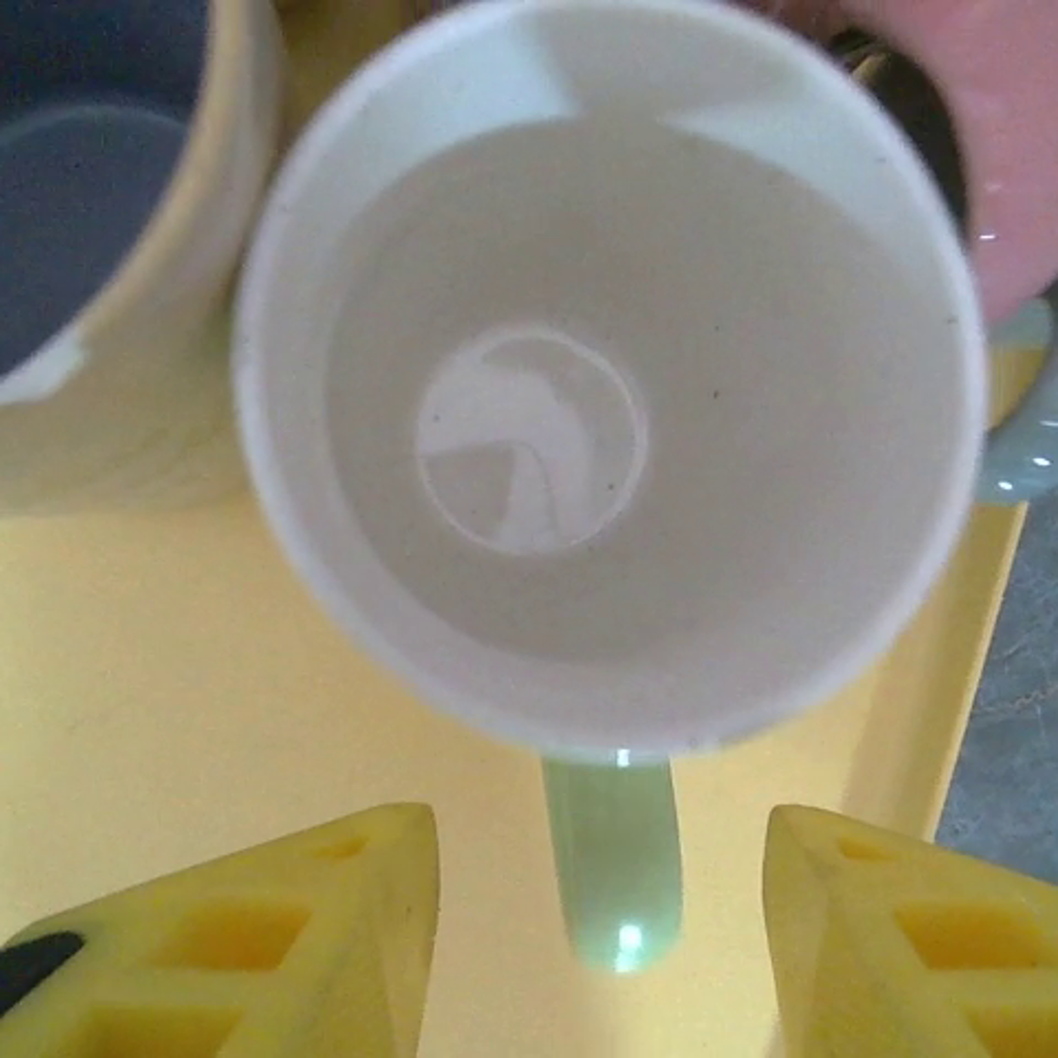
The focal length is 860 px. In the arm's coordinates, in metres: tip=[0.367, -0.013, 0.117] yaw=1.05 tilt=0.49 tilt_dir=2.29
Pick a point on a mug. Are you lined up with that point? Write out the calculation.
Mug: at (611, 450)
Spot straight below the gripper: (528, 683)
Gap right in the image ≈ 0.015 m
Gap up in the image ≈ 0.050 m
Image right, in the arm's axes = (cos(yaw), sin(yaw)) = (cos(1.05), sin(1.05)) = (0.498, 0.867)
Image up, in the arm's axes = (-sin(yaw), cos(yaw)) = (-0.867, 0.498)
Move = gap right × image right + gap up × image up = 0.015 × (0.498, 0.867) + 0.050 × (-0.867, 0.498) = (-0.036, 0.038) m
Target = tip + move = (0.367, -0.013) + (-0.036, 0.038) = (0.331, 0.025) m
Distance to move = √((-0.036)² + 0.038²) = 0.052 m
Lined up (within 0.02 m)? 0.052 ≥ 0.02, so no
